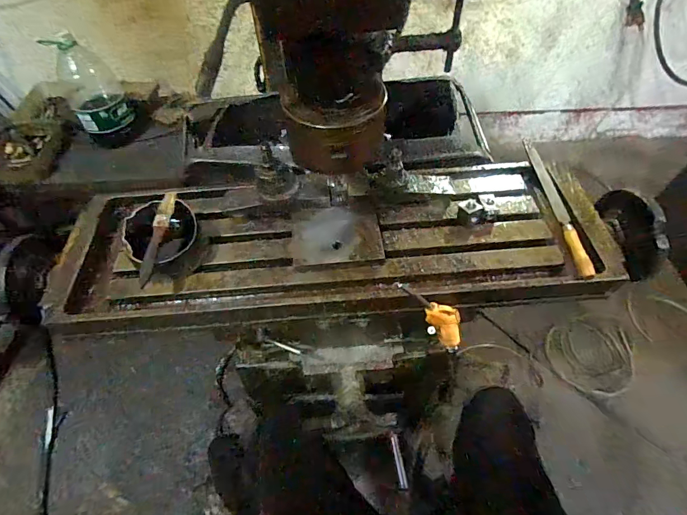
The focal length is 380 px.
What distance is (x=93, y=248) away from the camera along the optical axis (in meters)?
0.589

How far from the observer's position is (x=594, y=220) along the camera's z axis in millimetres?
589

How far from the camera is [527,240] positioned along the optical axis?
0.561 m

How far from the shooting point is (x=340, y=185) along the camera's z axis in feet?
1.879

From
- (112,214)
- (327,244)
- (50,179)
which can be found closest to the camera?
(327,244)

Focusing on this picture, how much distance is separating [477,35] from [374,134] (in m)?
1.282

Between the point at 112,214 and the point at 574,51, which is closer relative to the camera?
the point at 112,214

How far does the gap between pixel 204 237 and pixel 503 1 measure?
1510 mm

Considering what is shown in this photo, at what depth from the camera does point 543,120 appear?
1.869 m

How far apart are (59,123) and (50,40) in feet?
1.346

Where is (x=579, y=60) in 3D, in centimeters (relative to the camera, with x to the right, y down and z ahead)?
(101.2, -84.7, 162.1)

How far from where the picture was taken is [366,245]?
549mm

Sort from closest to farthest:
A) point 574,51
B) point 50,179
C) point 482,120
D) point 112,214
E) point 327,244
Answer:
point 327,244 < point 112,214 < point 50,179 < point 574,51 < point 482,120

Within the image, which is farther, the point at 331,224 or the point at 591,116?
the point at 591,116

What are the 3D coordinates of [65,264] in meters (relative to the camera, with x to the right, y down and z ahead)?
(-0.410, 0.009, 0.554)

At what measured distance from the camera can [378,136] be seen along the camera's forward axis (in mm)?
557

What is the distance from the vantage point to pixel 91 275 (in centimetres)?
57.5

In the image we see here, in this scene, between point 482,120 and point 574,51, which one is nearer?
point 574,51

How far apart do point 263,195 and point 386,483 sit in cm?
48.7

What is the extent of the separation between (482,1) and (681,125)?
4.317 ft

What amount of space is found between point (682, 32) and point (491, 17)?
0.778 m

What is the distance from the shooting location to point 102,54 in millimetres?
1525

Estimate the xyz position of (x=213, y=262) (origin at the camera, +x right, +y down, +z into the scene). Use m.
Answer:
(-0.185, 0.006, 0.540)
